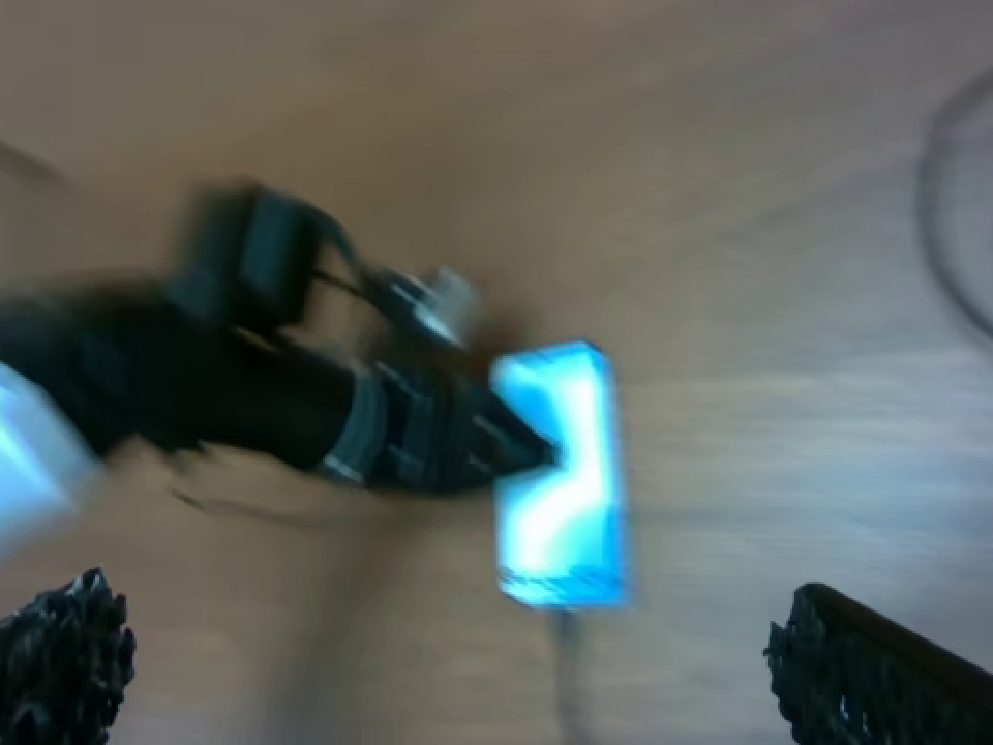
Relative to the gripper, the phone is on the right.
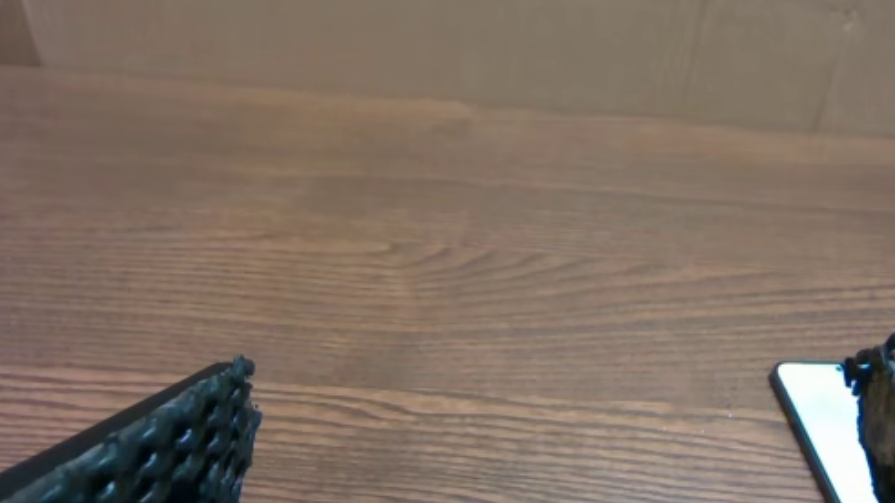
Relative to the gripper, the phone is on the right.
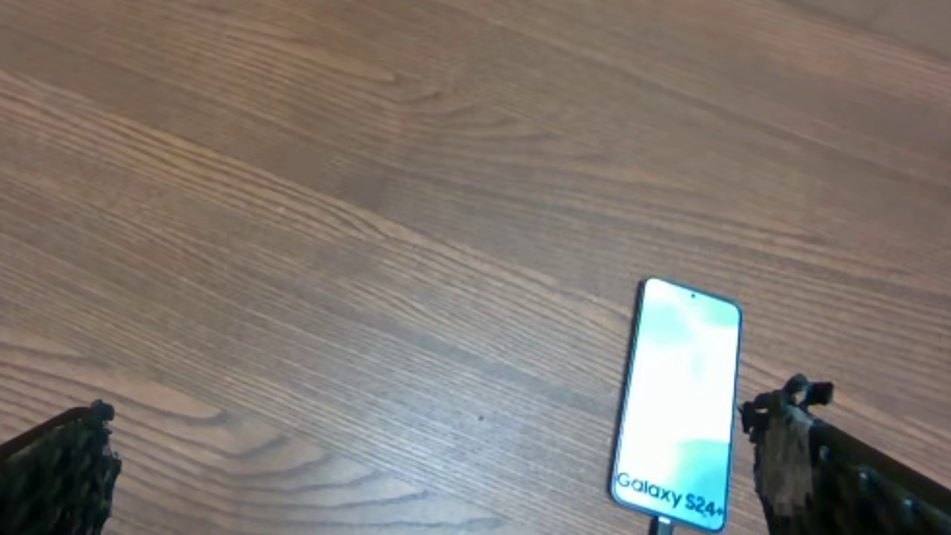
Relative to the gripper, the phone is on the right.
